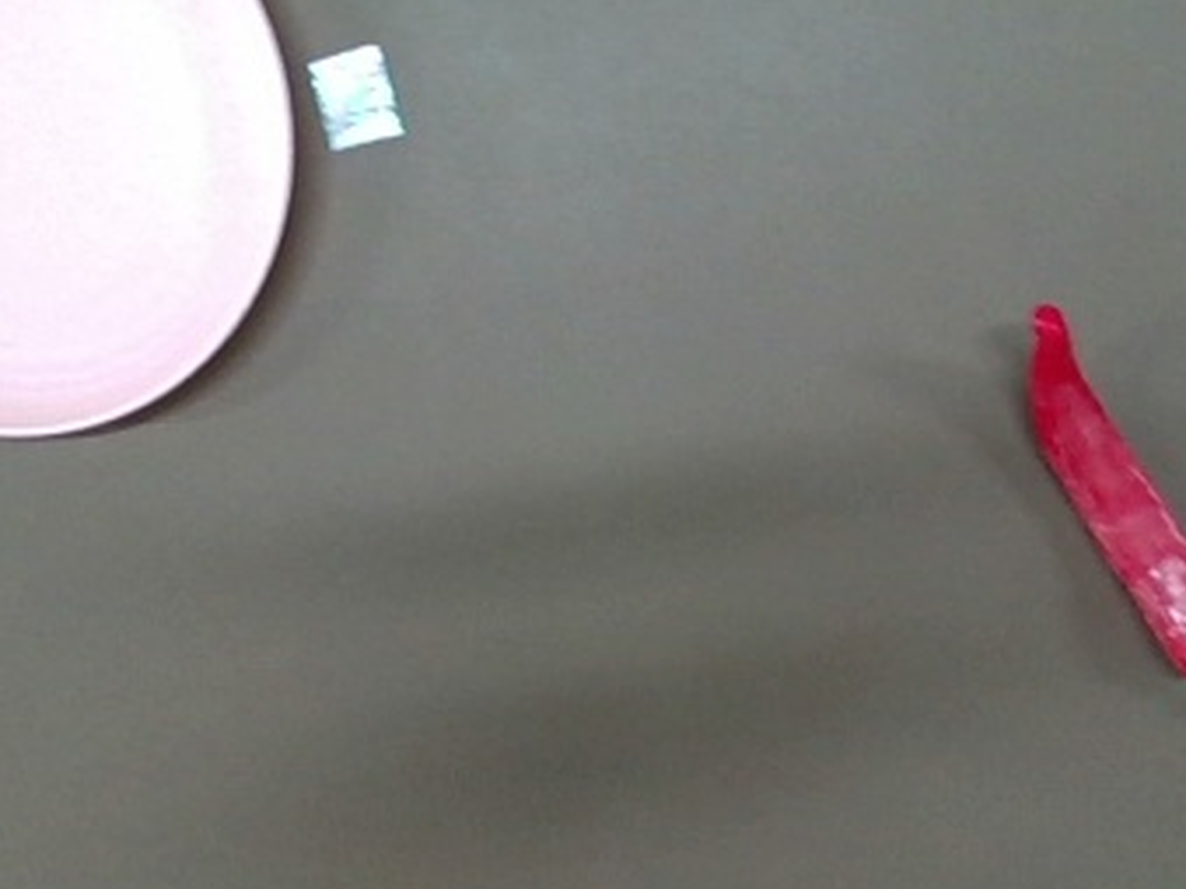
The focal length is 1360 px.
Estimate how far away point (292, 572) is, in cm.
49.4
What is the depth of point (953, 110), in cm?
45.6
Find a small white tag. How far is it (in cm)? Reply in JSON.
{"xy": [358, 96], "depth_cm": 45.7}
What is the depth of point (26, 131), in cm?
45.5
